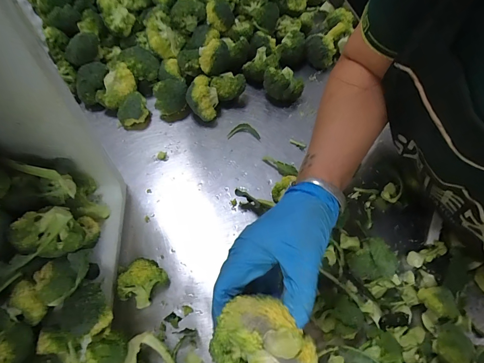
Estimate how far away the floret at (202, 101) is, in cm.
53.4
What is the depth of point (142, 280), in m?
0.381
